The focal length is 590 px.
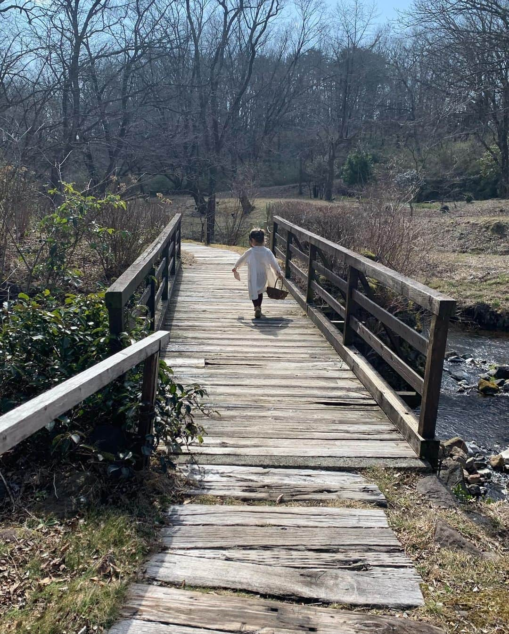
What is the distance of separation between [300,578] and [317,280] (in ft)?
24.4

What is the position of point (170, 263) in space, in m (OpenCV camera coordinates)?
(-1.49, -0.95, 10.50)

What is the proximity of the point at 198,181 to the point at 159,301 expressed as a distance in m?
21.4

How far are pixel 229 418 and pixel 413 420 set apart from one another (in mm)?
1403

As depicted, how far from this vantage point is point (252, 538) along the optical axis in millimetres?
2926

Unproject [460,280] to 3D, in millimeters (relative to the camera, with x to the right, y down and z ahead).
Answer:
(5326, -934, 15391)

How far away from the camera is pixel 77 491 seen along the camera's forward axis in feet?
10.3

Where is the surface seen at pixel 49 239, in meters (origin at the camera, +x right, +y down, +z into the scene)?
(-2.49, -0.95, 7.24)

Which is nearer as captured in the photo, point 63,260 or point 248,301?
point 63,260

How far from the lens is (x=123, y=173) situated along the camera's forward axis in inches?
814

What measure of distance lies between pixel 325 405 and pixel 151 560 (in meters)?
2.63

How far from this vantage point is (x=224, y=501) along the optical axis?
3.38 m

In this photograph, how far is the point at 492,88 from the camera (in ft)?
55.2

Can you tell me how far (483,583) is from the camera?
104 inches

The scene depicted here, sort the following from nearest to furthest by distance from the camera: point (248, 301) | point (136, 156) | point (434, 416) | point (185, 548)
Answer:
point (185, 548) → point (434, 416) → point (248, 301) → point (136, 156)

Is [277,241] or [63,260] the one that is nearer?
[63,260]

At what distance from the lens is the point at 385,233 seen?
11.4 meters

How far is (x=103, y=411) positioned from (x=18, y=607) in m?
1.36

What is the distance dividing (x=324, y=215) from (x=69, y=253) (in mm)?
7380

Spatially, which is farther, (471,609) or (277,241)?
(277,241)

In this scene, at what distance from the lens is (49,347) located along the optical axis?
386cm

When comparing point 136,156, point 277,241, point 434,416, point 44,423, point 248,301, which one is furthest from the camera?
point 136,156

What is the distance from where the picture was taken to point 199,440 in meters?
3.80
